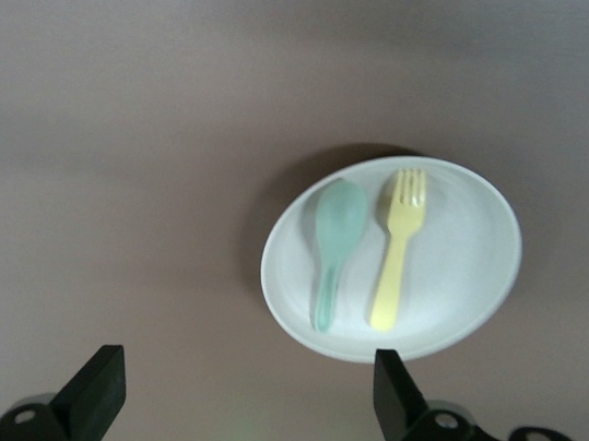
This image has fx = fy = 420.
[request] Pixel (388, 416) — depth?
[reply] 13 centimetres
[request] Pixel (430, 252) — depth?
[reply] 35 centimetres
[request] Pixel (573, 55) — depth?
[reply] 28 centimetres
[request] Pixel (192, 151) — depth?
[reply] 30 centimetres
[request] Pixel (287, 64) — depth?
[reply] 27 centimetres
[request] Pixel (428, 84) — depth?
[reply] 28 centimetres
